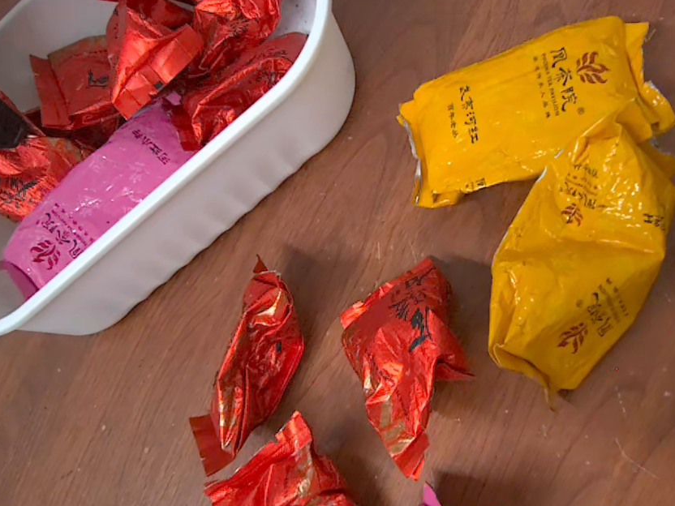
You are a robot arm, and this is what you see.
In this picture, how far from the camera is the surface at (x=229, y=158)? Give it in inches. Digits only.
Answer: 10.3
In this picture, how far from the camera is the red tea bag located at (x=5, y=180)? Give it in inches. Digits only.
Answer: 13.1
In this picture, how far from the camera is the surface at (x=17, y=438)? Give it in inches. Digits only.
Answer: 13.4
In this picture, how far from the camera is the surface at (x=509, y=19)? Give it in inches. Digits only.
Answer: 10.9
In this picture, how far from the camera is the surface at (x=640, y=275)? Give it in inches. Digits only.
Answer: 7.1
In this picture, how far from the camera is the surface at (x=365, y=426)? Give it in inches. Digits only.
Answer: 9.8
